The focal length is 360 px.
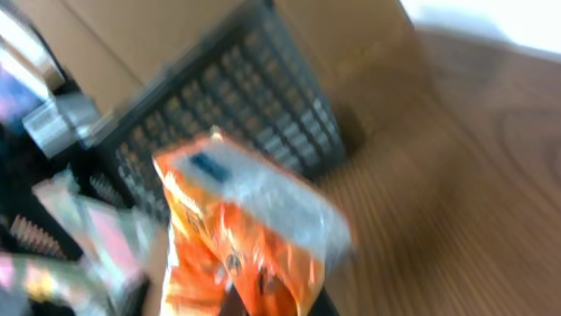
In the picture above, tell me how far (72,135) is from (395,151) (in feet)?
1.35

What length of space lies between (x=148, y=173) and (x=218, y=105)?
0.541 feet

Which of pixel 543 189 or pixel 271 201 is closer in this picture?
pixel 271 201

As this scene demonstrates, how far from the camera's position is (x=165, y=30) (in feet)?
2.95

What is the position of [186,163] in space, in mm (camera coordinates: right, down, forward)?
(-25, 1, 94)

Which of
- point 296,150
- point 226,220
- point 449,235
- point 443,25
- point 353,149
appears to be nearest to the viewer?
point 226,220

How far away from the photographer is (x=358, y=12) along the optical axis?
2.773 ft

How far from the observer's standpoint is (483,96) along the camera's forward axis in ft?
1.63

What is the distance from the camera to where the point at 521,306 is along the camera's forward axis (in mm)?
273

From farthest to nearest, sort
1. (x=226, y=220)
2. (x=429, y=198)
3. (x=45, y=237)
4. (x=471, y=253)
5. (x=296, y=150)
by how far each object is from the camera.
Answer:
(x=296, y=150), (x=429, y=198), (x=471, y=253), (x=45, y=237), (x=226, y=220)

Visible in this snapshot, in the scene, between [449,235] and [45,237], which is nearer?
[45,237]

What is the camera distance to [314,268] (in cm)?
7.6

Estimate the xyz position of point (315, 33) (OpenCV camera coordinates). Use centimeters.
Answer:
(8.1, -29.3, 86.7)

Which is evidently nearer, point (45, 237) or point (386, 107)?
point (45, 237)

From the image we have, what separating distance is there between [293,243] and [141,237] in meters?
1.03

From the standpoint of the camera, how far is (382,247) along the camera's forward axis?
40.9cm

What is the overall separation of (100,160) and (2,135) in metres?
0.09

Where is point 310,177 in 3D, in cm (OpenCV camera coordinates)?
(4.7, 3.2, 58.1)

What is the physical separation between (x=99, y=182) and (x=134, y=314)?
1.309ft

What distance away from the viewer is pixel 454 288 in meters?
0.32

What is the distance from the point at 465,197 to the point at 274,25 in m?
0.31

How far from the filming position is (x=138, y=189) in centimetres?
58.3

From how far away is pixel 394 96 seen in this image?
663 millimetres
